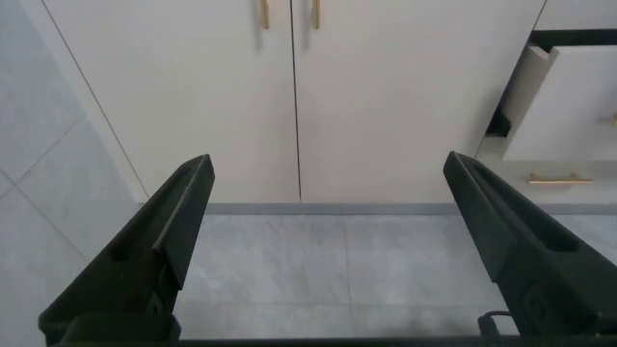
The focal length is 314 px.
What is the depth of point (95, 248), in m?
0.610
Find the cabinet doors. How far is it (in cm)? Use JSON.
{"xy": [386, 87], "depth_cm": 55.0}
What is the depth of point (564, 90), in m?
0.501
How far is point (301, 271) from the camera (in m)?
0.773
